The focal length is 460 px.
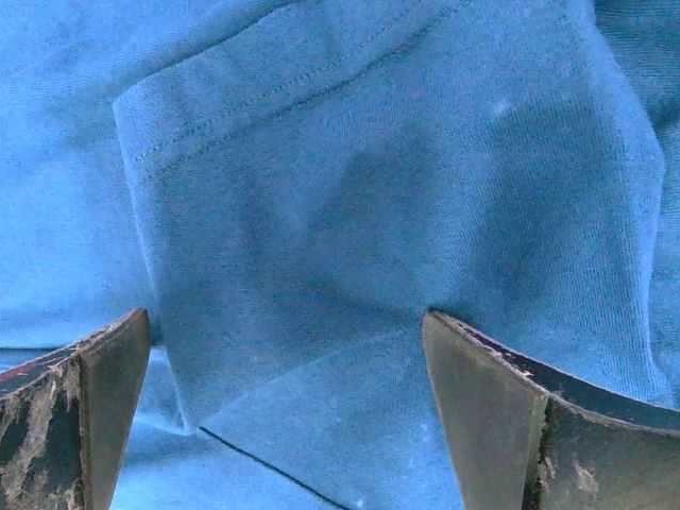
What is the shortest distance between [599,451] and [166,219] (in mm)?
124

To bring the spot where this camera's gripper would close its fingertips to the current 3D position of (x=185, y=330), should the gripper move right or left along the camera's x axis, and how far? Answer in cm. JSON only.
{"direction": "left", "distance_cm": 3.5}

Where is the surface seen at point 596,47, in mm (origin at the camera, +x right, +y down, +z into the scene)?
(63, -51, 118)

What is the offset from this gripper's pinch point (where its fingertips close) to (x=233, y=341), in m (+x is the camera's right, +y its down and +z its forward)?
(-0.019, 0.008, 0.004)

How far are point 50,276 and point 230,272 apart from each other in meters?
0.075

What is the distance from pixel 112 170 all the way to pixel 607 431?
6.10 inches

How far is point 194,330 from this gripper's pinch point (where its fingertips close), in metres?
0.032

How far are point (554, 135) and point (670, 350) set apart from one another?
0.233 feet

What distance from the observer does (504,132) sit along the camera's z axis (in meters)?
0.127

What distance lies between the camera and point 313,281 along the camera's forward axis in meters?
0.145

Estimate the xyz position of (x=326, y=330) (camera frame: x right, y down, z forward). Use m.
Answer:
(-0.005, 0.025, 0.149)

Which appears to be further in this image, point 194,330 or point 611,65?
point 194,330

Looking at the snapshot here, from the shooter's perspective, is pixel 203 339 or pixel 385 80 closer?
pixel 385 80

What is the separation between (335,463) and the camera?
0.528 ft

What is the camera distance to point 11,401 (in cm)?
7.2

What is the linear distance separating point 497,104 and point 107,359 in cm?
12.0

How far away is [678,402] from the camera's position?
14.0 cm

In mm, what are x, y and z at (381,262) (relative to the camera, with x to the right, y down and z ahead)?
(12, 2, 142)

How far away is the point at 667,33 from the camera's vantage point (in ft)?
0.394

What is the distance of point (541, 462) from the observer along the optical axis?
0.083 m

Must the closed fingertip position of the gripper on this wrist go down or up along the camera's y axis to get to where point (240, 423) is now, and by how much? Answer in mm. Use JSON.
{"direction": "down", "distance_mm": 39}

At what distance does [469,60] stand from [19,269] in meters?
0.171

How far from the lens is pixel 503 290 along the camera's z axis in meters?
0.139

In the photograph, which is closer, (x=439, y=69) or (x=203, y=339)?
(x=439, y=69)

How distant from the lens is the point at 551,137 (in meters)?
0.125
